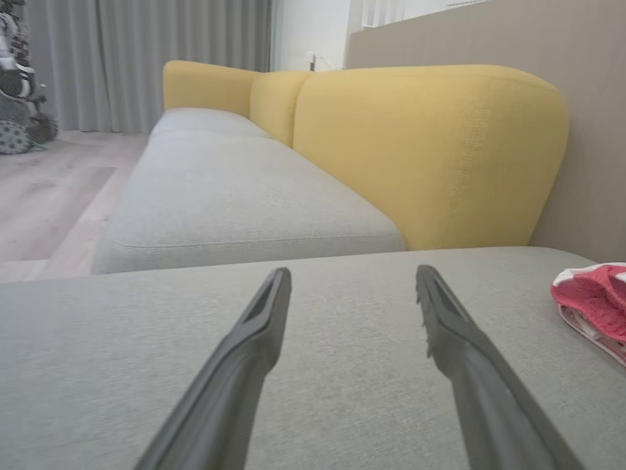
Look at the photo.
Input: Determine the additional camera distance of the spot at pixel (228, 91) over the spot at pixel (167, 203). In centimetres, please. Roughly is fine. Format: JSON
Output: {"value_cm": 188}
Input: distance from camera to the spot at pixel (358, 373), in centimetres? Roughly is fine. Format: JSON
Output: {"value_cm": 23}
Input: Is it the spot at pixel (575, 375) or the spot at pixel (257, 130) that's farther from the camera? Format: JSON
Output: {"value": "spot at pixel (257, 130)"}
Input: Checking: how far is the spot at pixel (50, 123) from my camera right now, in centimetres? Roughly is fine. Format: JSON
Output: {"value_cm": 249}
Input: how far away is the spot at pixel (167, 203) from the spot at pixel (575, 375)
In centimetres, please. Roughly is fine. Format: JSON
Output: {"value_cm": 62}
Input: Can you tell how far the spot at pixel (81, 46) is from the camera, in centimetres? Roughly is fine. Format: JSON
Output: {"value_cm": 280}
